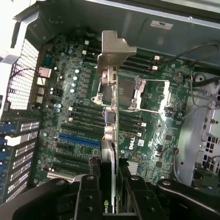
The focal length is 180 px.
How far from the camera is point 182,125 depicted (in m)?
0.386

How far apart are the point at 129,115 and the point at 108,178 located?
25.0 centimetres

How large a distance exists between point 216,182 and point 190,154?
9.0 cm

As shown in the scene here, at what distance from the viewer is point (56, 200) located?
0.091 m

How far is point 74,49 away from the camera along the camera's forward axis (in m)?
0.374

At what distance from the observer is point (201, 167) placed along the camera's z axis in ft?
1.268

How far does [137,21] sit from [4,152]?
276mm

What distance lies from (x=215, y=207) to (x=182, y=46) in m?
0.305

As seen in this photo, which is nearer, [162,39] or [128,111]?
[162,39]

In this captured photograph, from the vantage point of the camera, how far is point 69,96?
1.222ft

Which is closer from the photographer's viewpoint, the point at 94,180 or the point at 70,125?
the point at 94,180

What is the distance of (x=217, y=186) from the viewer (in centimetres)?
30.9

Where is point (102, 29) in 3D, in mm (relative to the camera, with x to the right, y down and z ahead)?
(-14, -147, 328)

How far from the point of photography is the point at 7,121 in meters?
0.258

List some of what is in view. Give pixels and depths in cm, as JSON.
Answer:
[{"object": "processor socket", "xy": [129, 91], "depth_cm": 37.5}, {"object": "motherboard", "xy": [71, 91], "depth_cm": 36.4}]

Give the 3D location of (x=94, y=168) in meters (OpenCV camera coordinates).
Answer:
(-0.012, 0.042, 0.129)

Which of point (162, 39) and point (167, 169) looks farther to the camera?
point (167, 169)

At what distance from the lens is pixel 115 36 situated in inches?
4.82
